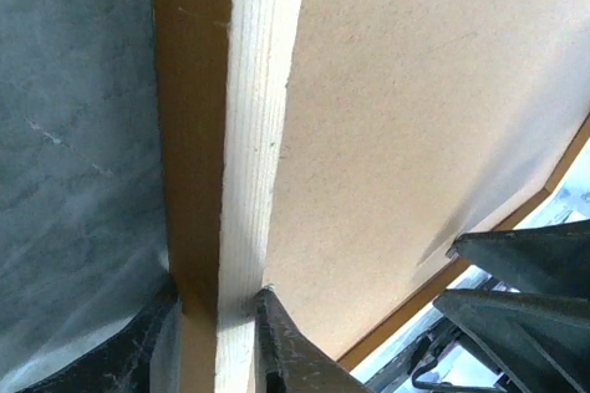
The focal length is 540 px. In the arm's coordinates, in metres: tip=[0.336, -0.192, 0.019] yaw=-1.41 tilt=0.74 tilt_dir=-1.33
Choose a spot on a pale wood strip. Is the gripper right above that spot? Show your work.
Pale wood strip: pixel (238, 121)
Going straight down, the gripper lands at: (219, 297)
Error right in the picture ≈ -0.002 m
Error up in the picture ≈ 0.064 m
Picture right, in the arm's axes = (cos(yaw), sin(yaw)) = (cos(-1.41), sin(-1.41)) = (0.160, -0.987)
Picture up, in the arm's axes = (-sin(yaw), cos(yaw)) = (0.987, 0.160)
Move = error right × picture right + error up × picture up = -0.002 × (0.160, -0.987) + 0.064 × (0.987, 0.160) = (0.063, 0.012) m
Target = tip + move = (0.336, -0.192) + (0.063, 0.012) = (0.399, -0.180) m
Length of the move = √(0.063² + 0.012²) = 0.064 m
Lined up (within 0.02 m)? 0.064 ≥ 0.02, so no
